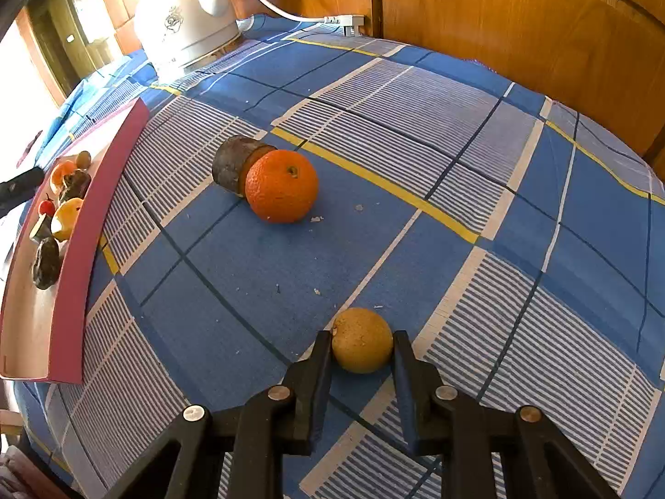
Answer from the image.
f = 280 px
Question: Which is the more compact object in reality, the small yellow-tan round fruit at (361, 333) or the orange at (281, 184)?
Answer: The small yellow-tan round fruit.

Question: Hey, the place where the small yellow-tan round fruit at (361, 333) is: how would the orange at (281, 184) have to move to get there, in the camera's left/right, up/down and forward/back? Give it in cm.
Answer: Right 3.8 cm, then down 6.4 cm, then back 2.5 cm.

